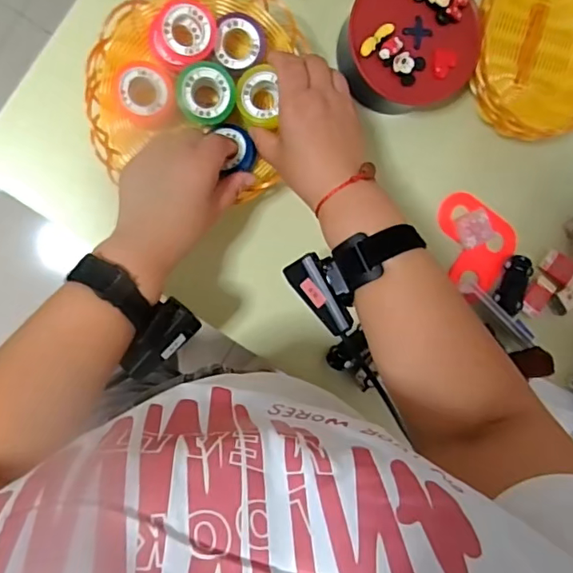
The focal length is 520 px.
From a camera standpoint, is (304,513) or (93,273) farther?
(93,273)

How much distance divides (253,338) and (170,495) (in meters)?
0.348

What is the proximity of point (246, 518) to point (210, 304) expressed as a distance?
0.342 meters

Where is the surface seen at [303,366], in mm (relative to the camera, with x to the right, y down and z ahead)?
(17, 86, 560)

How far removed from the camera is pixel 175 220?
0.403 metres

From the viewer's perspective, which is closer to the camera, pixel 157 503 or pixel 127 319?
pixel 157 503

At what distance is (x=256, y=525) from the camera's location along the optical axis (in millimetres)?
212

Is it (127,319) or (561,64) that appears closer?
(127,319)

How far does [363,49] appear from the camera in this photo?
18.28 inches

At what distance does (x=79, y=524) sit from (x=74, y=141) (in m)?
0.434

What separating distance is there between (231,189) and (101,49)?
16.9cm

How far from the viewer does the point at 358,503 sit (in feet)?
0.704

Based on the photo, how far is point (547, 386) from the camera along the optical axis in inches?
24.79

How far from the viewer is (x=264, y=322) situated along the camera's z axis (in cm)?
55.7

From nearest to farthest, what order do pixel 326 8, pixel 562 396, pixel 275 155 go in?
pixel 275 155, pixel 326 8, pixel 562 396

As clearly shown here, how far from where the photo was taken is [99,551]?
0.183m

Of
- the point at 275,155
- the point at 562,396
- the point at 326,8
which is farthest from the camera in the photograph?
the point at 562,396

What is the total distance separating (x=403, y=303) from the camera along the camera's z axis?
361 mm

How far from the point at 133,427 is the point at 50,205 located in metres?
0.359

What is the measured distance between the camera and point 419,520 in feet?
0.678

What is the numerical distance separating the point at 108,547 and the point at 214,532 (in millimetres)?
41

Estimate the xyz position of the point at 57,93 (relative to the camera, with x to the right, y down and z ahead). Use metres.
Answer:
(-0.224, -0.189, 0.502)

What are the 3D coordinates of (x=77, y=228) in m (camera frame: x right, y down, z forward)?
(-0.228, -0.063, 0.556)
